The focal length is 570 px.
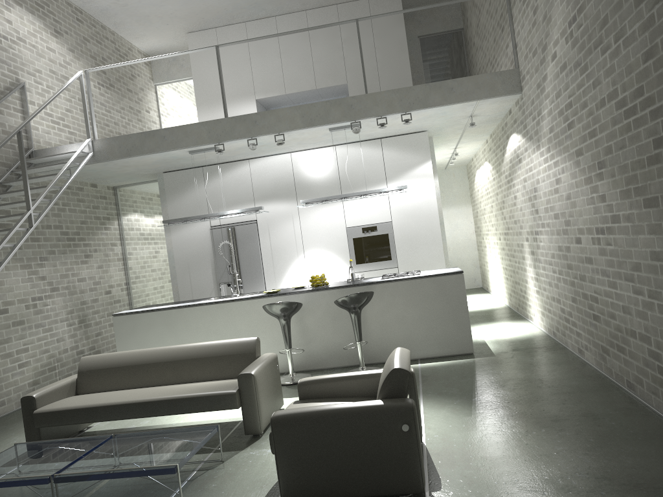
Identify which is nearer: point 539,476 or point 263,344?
point 539,476

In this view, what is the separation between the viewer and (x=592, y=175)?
4767 mm

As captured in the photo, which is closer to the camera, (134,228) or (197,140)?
(197,140)

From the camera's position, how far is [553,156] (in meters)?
5.88

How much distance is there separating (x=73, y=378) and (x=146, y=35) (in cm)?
788

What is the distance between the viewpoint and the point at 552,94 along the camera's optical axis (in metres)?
5.62

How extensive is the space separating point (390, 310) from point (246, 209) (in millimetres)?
2390

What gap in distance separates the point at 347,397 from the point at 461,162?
10047 millimetres

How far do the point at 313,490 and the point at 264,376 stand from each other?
5.63 ft

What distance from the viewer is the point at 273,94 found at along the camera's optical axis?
11.0m

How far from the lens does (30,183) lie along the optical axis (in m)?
7.31

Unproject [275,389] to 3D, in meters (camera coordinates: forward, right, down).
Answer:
(5.17, -0.50, 1.27)

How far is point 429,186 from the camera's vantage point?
858 centimetres

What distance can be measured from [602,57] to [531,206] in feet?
10.6

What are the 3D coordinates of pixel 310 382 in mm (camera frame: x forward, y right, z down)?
(4065, -149, 946)

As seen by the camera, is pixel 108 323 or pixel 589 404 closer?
pixel 589 404

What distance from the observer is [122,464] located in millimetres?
3632

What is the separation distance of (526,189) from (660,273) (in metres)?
3.87

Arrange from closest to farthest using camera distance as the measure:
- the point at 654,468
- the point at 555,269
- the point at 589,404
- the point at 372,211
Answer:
the point at 654,468
the point at 589,404
the point at 555,269
the point at 372,211

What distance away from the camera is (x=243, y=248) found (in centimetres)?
895

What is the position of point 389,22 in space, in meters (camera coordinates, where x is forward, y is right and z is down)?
(10.71, 1.08, -4.21)

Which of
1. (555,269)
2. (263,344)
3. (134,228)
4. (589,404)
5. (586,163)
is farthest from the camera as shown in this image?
(134,228)

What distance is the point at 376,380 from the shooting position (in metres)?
3.99
